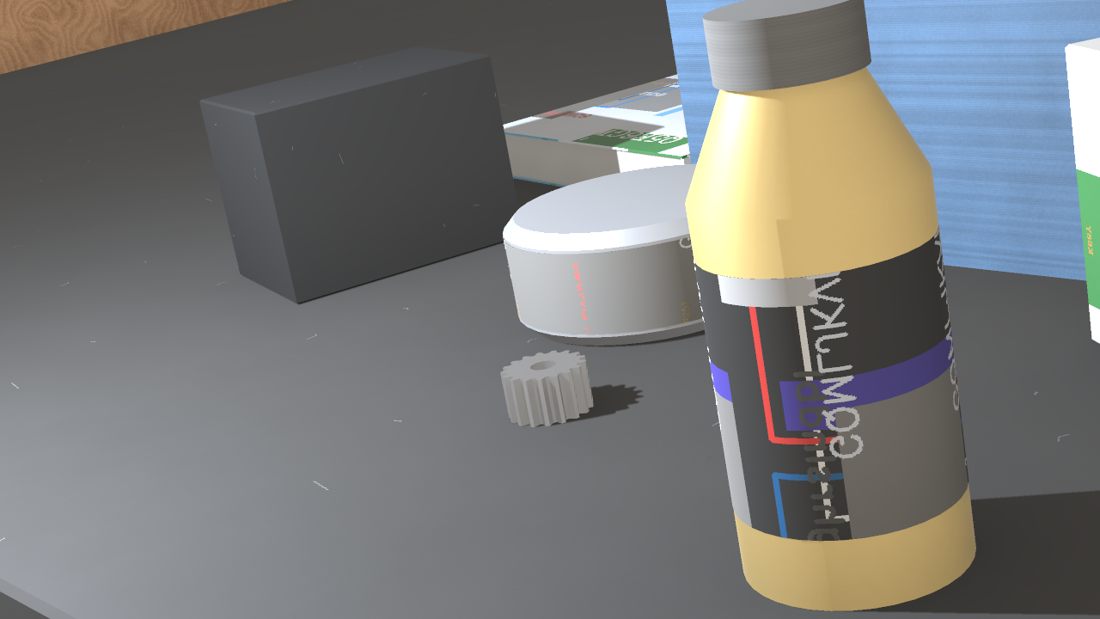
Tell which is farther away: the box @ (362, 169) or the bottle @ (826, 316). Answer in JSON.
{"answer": "box"}
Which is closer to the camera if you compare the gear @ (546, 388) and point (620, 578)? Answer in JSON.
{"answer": "point (620, 578)"}
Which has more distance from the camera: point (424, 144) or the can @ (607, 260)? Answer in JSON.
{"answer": "point (424, 144)"}
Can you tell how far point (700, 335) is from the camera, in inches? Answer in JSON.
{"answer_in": 20.3}
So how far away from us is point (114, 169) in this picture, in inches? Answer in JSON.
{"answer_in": 38.6}
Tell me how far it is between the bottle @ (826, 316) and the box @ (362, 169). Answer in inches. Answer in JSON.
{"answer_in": 13.3}
